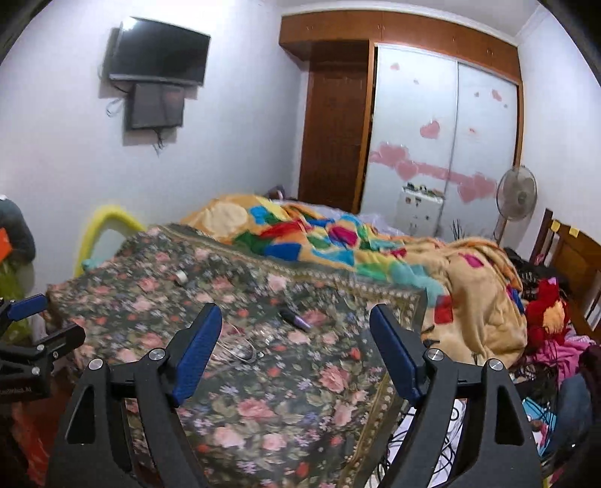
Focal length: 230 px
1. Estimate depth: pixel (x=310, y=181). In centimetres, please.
290.0 cm.
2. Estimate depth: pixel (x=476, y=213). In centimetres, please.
159.9 cm.
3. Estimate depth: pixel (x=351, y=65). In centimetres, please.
207.3 cm.
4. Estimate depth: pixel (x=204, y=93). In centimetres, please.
132.5 cm.
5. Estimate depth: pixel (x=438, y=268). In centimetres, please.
58.2 cm.
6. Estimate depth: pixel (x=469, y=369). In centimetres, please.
6.2 cm.
